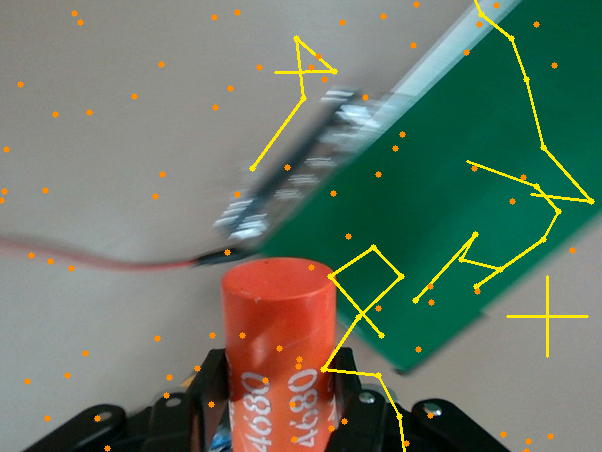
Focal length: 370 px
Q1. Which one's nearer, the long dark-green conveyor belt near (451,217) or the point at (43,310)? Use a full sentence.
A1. Comparing the long dark-green conveyor belt near (451,217) with the point at (43,310), the nearer to the camera is the long dark-green conveyor belt near (451,217).

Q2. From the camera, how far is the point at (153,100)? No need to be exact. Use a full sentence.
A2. The depth of the point at (153,100) is 0.27 meters.

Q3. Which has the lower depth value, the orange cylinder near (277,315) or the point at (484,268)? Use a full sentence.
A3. Between the point at (484,268) and the orange cylinder near (277,315), the nearer to the camera turns out to be the orange cylinder near (277,315).

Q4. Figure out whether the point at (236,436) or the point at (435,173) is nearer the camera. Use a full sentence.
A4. Between the point at (435,173) and the point at (236,436), the lens is nearest to the point at (236,436).

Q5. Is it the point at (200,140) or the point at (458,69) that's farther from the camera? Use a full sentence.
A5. From the camera's viewpoint, the farther of the point at (200,140) and the point at (458,69) is the point at (200,140).

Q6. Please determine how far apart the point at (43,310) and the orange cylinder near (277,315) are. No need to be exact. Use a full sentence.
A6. Measured point to point, the point at (43,310) and the orange cylinder near (277,315) are 0.30 meters apart.

